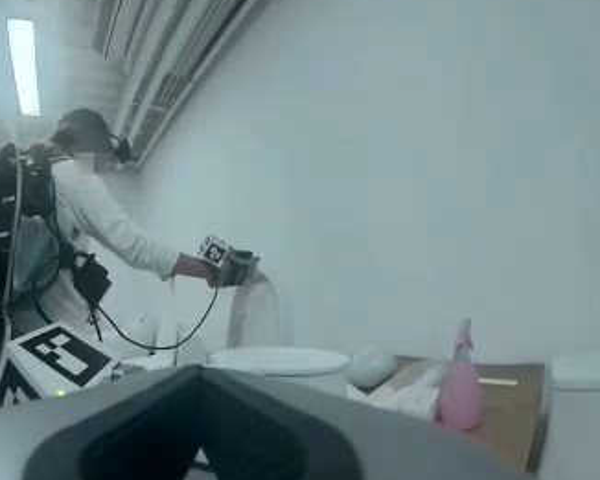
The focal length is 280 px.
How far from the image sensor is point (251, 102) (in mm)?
1417

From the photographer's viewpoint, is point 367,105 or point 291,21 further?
point 291,21

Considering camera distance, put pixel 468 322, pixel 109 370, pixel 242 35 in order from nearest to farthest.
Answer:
pixel 109 370
pixel 468 322
pixel 242 35

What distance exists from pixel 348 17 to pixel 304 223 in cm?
85.9

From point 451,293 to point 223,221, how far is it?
128.5 centimetres

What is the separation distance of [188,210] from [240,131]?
0.86m

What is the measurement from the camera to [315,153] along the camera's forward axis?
44.67 inches

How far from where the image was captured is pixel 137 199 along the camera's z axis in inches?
117.80

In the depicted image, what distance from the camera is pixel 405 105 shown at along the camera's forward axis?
0.86 m

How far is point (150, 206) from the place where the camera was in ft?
8.97

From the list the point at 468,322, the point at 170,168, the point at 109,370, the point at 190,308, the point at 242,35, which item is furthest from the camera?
the point at 170,168

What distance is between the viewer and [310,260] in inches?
46.64

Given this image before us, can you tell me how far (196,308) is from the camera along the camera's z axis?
195.5cm

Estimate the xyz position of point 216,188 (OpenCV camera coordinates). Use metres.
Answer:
(-0.530, -0.337, 1.716)

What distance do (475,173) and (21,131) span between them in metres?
3.67

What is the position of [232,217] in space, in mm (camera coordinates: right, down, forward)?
(-388, -130, 1590)

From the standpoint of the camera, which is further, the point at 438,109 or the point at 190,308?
the point at 190,308

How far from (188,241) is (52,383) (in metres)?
2.08

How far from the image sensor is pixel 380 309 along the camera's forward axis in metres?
0.96

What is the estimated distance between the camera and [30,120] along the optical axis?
5.864 ft

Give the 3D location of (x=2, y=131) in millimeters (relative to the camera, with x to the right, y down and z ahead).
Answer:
(-3019, -1180, 1720)

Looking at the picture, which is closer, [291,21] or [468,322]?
[468,322]

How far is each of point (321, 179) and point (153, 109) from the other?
1936 mm
